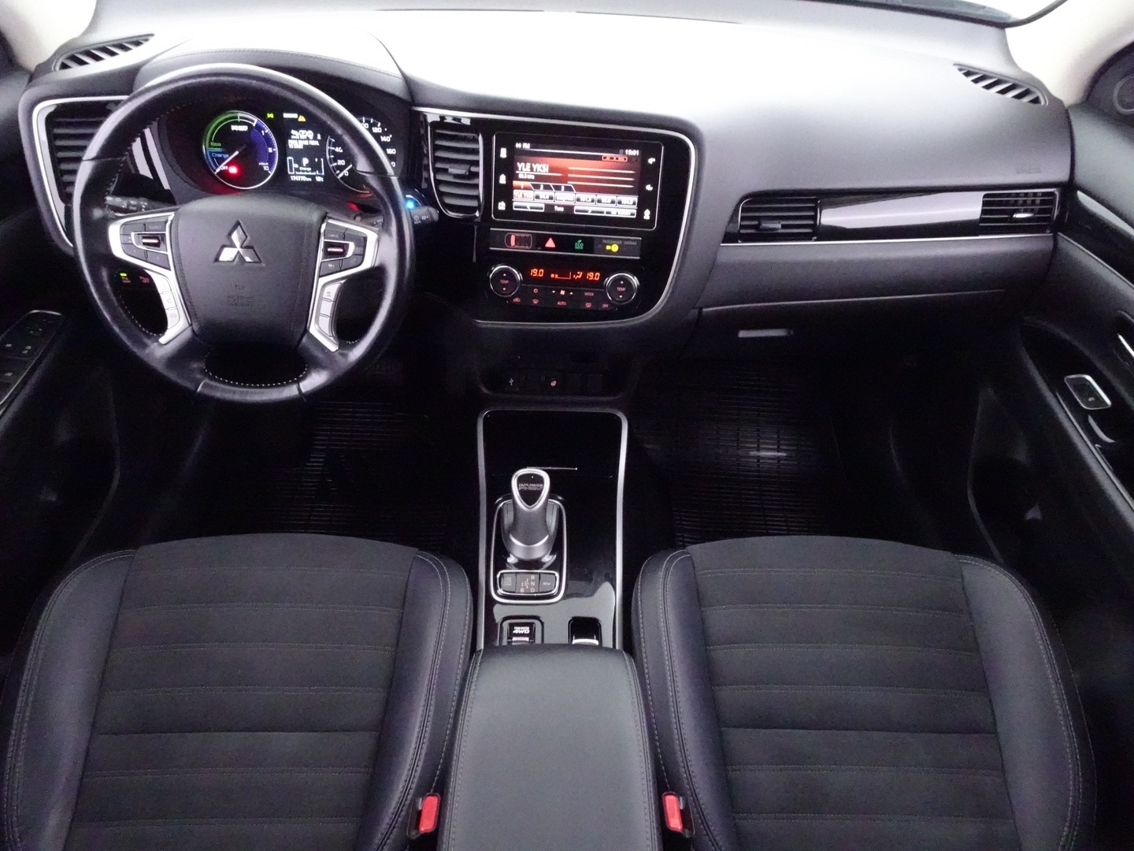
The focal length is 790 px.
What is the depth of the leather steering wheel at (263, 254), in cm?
91.9
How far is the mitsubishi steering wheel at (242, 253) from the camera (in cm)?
91.9
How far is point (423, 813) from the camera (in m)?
0.76
